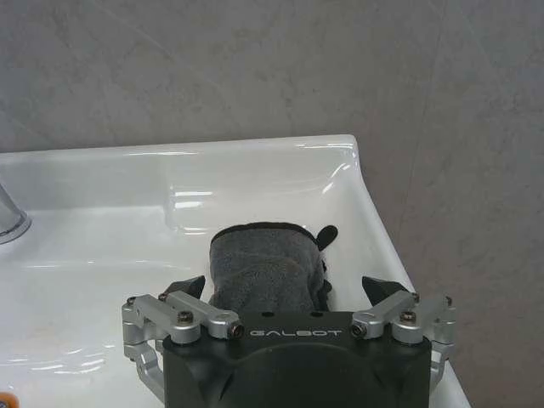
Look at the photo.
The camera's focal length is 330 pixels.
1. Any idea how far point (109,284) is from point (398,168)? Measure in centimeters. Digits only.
37
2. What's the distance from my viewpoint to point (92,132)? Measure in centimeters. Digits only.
39
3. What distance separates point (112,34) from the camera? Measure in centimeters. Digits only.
33
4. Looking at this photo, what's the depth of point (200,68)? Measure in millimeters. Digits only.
352
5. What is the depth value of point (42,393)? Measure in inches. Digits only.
14
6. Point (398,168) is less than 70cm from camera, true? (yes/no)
yes
